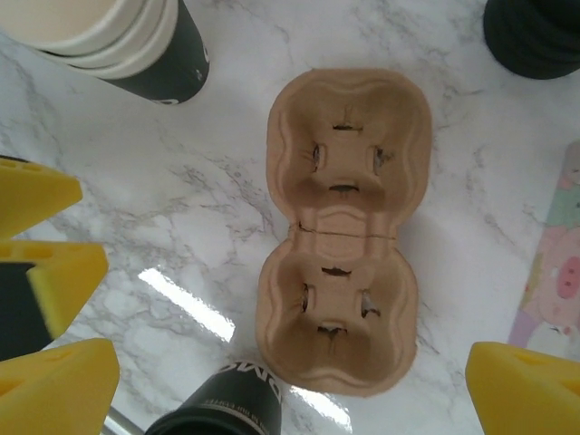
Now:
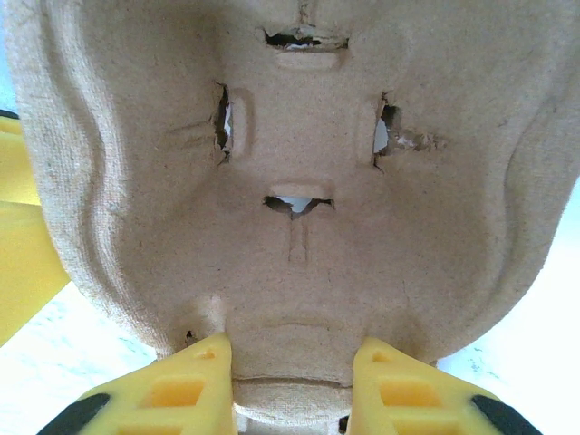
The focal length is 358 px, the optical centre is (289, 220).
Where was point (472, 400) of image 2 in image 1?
on the gripper
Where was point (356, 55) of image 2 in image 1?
[361, 141]
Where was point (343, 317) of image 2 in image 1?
[356, 222]
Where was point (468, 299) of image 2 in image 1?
[399, 215]
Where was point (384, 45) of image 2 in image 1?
[372, 139]
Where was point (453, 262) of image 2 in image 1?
[394, 206]
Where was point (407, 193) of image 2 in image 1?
[379, 191]
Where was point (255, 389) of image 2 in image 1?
[325, 239]
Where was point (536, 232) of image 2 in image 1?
[418, 191]
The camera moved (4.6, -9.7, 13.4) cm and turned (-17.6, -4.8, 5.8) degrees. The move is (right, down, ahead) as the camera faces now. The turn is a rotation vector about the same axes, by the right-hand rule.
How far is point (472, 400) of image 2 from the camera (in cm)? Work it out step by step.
Same point in image 1: it moves with the camera, so can't triangulate
Estimated depth: about 6.2 cm
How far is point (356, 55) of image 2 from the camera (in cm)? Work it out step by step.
Same point in image 1: (361, 141)
Lens distortion: small
Without the rotation = (361, 141) rotated by (17.6, 4.8, -5.8) degrees = (389, 0)
Disparity in y = 0 - 55 = -55 px
Pixels from centre = 0 - 220 = -220 px
Depth = (focal length * move down - pixels from centre * move ahead) / disparity = (358 * (-9.7) - (-220) * 13.4) / (-55) = (-3472.6 - (-2948)) / (-55) = -524.6 / (-55) = 9.5 cm
